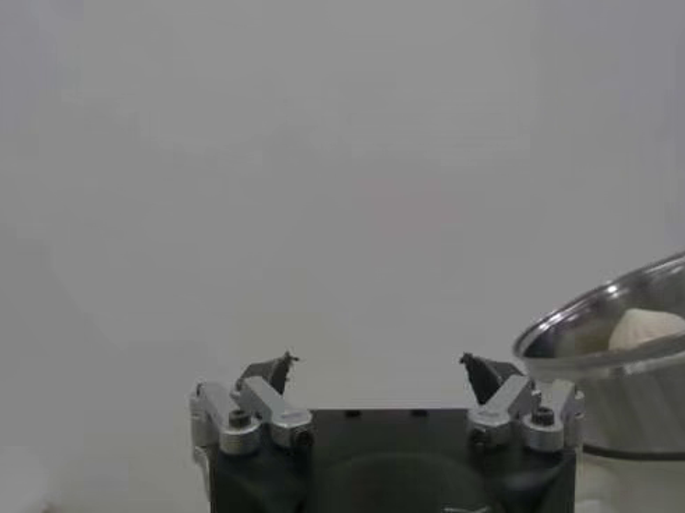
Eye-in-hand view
**Is it the case that the surface at (343, 183) lies farther from the camera than the surface at (618, 346)? Answer yes or no.**
yes

**Measure the straight-line distance from the surface at (343, 183) to the surface at (571, 276). (Unit: mm) A rough figure will do.**
356 mm

**Depth reading at the surface at (571, 276)? (Unit: mm) A rough figure will do.**
655 mm

**Range to the surface at (67, 399)? (Unit: mm) A rough figure will do.**
645 mm

**distance camera the surface at (35, 156)
(Unit: mm) A rough figure will do.**
653 mm

**What is the distance between the camera and the surface at (497, 289)? (Unit: mm) A rough figure will do.**
656 mm

